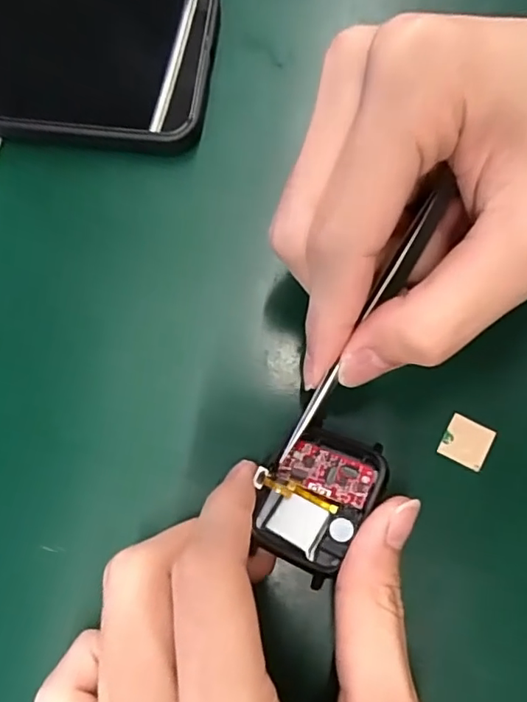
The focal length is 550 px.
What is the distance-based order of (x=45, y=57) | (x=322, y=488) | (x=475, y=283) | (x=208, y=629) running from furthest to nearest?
(x=45, y=57), (x=322, y=488), (x=475, y=283), (x=208, y=629)

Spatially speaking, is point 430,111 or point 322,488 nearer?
point 430,111

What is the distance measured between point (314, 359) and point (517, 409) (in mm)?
77

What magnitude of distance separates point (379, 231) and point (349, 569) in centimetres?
9.4

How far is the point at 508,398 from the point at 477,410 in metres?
0.01

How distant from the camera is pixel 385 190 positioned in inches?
5.72

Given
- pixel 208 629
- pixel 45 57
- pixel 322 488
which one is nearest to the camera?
pixel 208 629

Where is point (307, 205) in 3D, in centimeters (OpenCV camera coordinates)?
(1.3, -4.2, 16.2)

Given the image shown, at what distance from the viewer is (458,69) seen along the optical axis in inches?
5.27

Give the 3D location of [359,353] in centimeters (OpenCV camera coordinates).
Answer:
(2.9, 0.1, 16.7)

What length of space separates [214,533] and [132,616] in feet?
0.10

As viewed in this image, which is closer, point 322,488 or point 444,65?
point 444,65

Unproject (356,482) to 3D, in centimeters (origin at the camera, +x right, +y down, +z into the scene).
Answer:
(3.0, 4.3, 17.4)

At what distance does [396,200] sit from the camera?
146mm

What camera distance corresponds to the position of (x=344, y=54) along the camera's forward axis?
6.05 inches

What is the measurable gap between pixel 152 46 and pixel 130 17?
1.5 cm

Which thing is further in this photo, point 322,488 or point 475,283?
point 322,488

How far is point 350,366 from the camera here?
171 mm

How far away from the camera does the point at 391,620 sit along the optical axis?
147 millimetres

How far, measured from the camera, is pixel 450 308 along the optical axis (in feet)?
0.50

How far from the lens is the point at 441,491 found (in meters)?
0.19

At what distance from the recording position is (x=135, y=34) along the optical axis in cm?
23.9

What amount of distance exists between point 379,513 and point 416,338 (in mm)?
52
